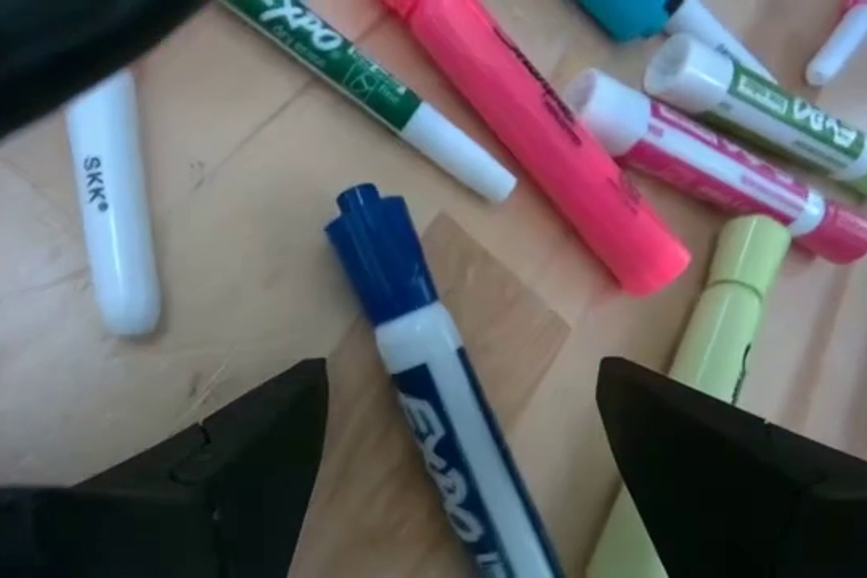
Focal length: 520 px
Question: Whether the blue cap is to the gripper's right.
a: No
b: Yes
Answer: a

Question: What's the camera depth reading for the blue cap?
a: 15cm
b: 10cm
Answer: b

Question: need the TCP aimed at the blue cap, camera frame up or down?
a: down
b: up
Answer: b

